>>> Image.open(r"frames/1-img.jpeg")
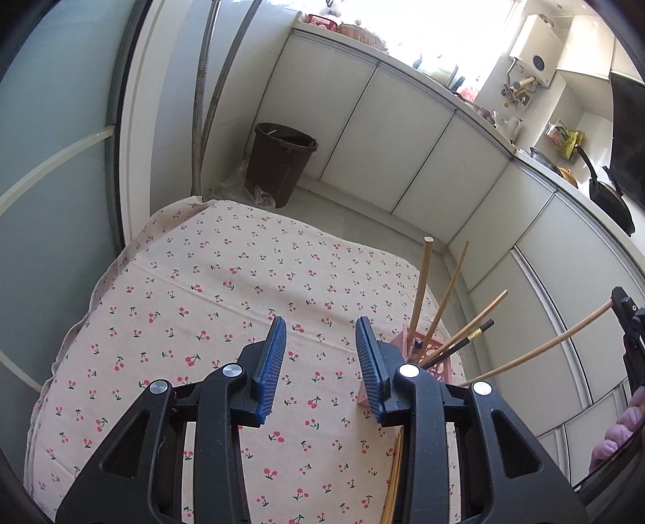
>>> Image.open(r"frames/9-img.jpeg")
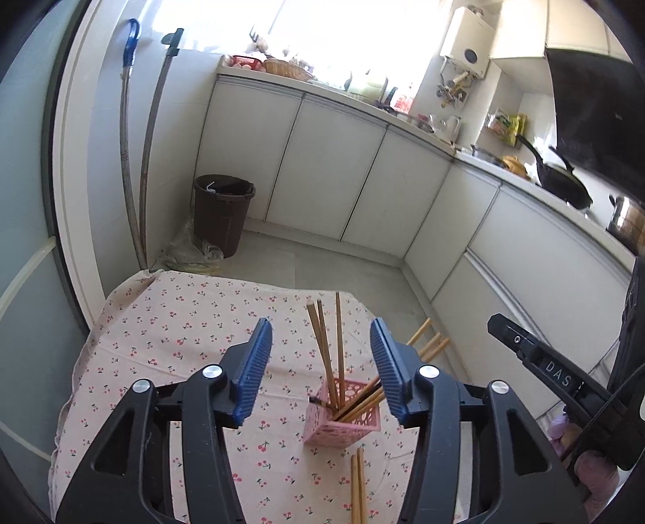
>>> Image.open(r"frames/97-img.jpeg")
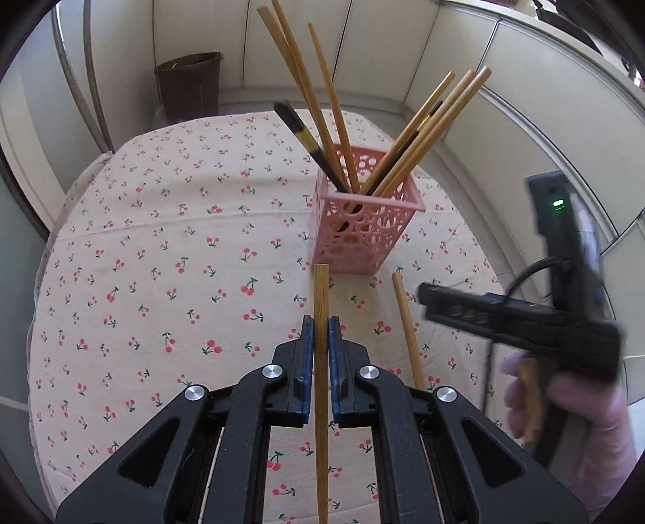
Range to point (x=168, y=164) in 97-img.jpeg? 288 mm.
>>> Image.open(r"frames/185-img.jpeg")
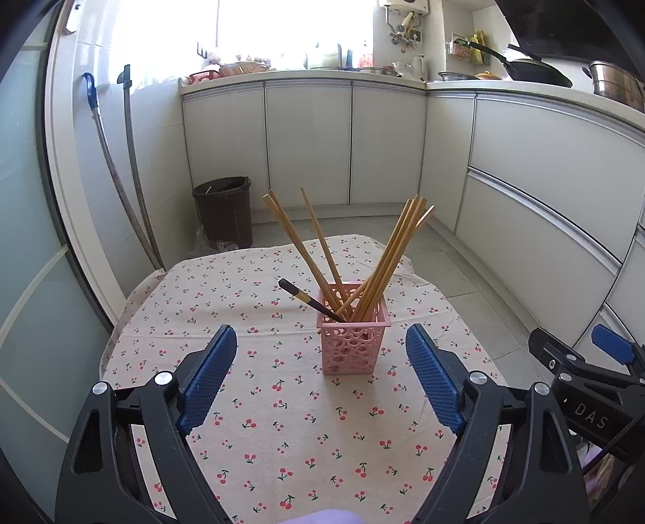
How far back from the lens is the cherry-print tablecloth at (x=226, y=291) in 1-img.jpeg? 334 mm.
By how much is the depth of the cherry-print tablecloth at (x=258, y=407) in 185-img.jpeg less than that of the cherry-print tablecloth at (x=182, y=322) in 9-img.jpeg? 129 mm.
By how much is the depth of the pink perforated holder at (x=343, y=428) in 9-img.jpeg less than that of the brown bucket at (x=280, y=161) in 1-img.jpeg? 593 mm.
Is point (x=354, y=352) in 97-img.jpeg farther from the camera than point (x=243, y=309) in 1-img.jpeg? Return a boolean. False
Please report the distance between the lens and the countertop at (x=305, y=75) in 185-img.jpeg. 882 mm.
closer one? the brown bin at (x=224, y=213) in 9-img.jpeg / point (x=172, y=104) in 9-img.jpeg Point (x=172, y=104) in 9-img.jpeg.
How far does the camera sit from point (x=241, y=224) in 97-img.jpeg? 259 mm.
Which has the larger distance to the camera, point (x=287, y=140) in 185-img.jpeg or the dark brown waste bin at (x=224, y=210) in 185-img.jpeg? Point (x=287, y=140) in 185-img.jpeg.
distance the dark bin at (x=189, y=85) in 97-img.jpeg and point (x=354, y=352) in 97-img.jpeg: 910 mm.
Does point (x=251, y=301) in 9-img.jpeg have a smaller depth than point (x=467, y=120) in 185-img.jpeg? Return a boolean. True
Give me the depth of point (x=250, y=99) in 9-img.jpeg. 872 mm.
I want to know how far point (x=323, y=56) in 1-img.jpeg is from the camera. 779 mm.
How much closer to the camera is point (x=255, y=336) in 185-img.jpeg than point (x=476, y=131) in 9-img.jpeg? 873 mm.
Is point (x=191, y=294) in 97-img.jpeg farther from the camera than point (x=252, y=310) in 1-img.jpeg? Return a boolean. False
